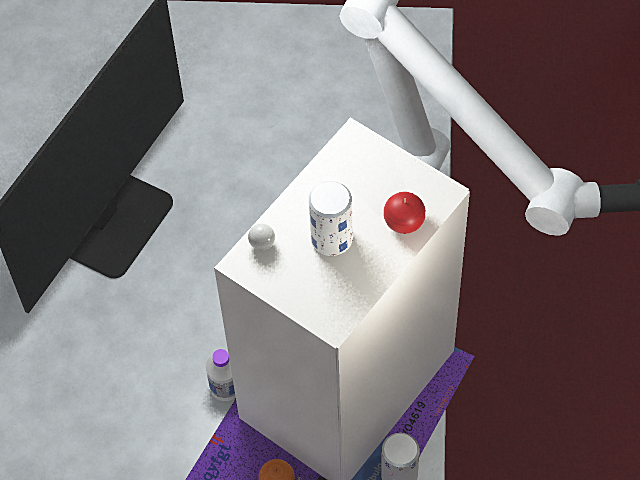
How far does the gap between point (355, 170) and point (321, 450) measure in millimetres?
535

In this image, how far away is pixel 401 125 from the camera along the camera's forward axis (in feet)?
9.69

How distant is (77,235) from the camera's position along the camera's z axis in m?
3.06

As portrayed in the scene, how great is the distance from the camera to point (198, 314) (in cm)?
309.0

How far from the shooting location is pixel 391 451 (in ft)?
9.19

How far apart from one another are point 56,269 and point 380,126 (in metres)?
0.74

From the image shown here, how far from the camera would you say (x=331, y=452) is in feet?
9.12

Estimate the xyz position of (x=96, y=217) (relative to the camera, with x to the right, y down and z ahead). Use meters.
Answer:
(-0.434, -0.044, 3.107)

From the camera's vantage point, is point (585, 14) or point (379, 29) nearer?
point (379, 29)

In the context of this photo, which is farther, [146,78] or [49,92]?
[49,92]

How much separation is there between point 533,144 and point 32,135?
1.58 metres

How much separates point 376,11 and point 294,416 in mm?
708

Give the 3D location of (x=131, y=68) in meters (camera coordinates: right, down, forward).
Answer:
(-0.349, -0.318, 2.965)

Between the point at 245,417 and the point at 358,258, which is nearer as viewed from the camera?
the point at 358,258

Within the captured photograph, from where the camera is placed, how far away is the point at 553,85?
175.74 inches

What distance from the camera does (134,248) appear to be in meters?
3.16

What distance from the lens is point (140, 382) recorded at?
118.83 inches

